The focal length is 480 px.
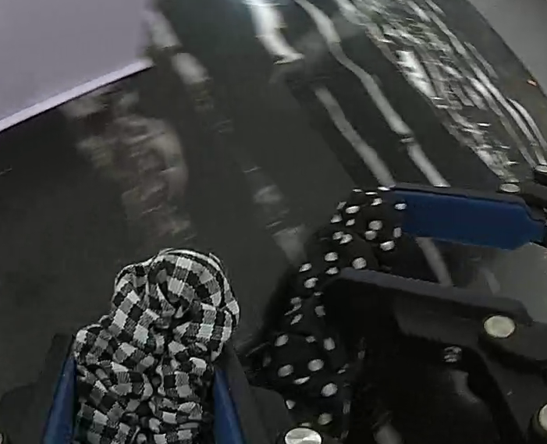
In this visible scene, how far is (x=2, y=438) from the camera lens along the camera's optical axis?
2.59 inches

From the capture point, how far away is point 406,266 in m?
0.180

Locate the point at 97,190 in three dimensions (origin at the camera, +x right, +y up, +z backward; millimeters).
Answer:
(-56, 10, -146)

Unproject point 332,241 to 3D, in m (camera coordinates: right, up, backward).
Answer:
(0.019, -0.006, -0.151)

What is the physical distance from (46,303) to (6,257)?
0.062 feet

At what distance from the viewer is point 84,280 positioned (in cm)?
13.1

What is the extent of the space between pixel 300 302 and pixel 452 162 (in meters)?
0.125

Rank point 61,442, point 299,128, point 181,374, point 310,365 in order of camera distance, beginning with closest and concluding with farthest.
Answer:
point 61,442 → point 181,374 → point 310,365 → point 299,128

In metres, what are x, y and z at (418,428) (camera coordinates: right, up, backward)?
(0.054, -0.069, -0.152)

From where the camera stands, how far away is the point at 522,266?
21.0 cm

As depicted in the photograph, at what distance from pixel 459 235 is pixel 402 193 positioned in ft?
0.090

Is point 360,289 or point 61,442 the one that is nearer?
point 61,442

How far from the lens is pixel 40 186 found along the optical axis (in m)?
0.138

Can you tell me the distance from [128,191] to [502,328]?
0.117 m

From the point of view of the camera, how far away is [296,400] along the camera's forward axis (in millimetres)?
122

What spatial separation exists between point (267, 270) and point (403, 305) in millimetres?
52

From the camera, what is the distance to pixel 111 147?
0.154 m

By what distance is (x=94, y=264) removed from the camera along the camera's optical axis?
0.135 meters

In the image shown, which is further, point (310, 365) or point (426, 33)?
point (426, 33)

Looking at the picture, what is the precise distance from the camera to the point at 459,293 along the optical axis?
115 mm

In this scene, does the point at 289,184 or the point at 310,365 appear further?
the point at 289,184

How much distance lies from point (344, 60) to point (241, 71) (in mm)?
59

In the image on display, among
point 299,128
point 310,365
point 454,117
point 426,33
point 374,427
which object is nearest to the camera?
point 310,365
